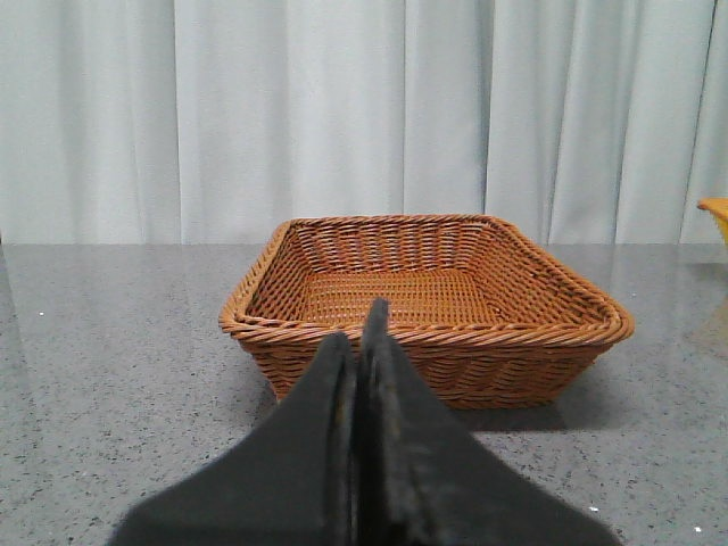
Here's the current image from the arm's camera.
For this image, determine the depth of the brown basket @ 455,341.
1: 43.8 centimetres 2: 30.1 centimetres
2: 30.1 centimetres
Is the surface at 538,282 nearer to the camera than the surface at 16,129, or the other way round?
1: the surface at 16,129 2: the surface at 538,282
2: the surface at 538,282
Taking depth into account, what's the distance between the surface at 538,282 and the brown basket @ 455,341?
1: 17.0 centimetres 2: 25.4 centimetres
1: 17.0 centimetres
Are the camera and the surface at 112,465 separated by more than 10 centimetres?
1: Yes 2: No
1: Yes
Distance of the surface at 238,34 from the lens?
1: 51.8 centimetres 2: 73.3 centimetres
2: 73.3 centimetres
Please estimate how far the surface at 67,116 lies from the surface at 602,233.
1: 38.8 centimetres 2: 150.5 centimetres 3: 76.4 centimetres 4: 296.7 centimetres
3: 76.4 centimetres
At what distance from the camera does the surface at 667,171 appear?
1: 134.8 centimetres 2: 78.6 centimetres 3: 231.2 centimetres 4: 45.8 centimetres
2: 78.6 centimetres
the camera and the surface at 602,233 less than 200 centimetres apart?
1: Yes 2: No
1: Yes
